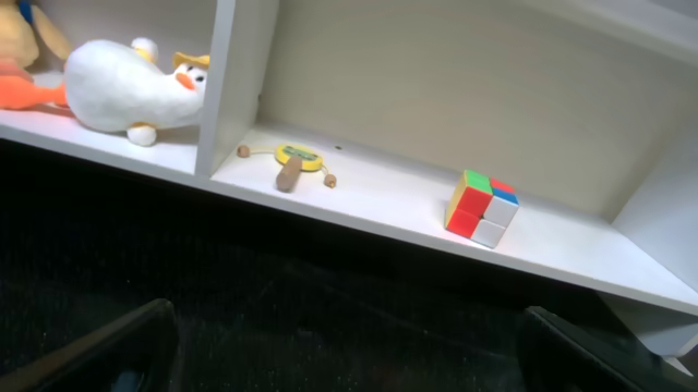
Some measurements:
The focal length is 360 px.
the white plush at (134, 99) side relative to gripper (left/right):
left
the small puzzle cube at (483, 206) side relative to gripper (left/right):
right
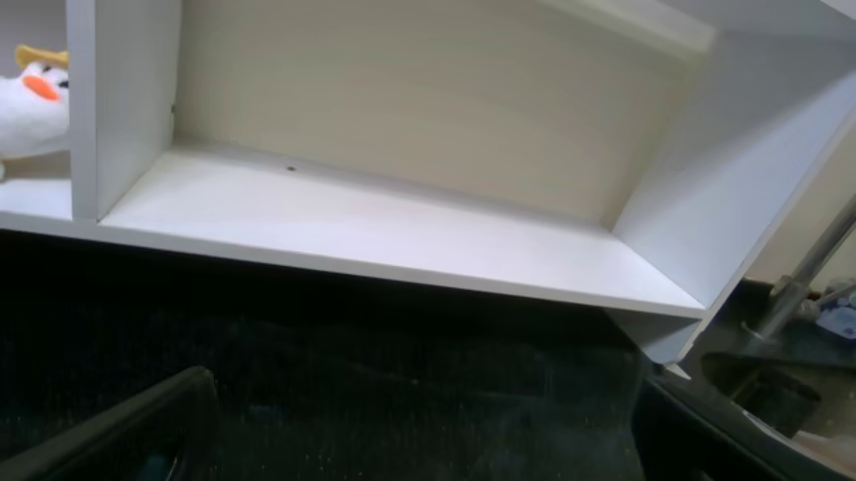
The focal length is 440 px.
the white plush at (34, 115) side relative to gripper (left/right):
left
